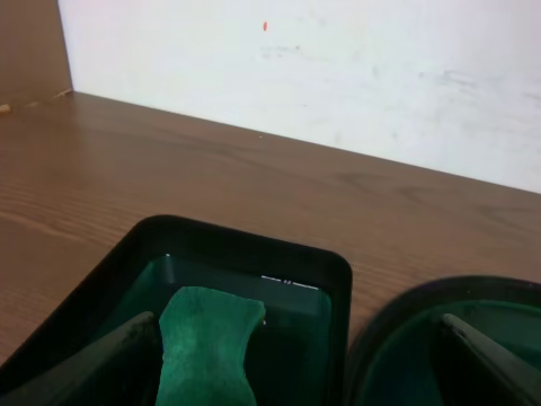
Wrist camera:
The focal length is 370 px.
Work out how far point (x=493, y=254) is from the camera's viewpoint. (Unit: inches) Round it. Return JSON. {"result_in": 16}
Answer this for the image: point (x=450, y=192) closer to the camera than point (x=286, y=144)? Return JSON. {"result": true}
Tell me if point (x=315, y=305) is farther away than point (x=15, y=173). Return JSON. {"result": false}
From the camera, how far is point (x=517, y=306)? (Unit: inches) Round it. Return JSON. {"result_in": 13}
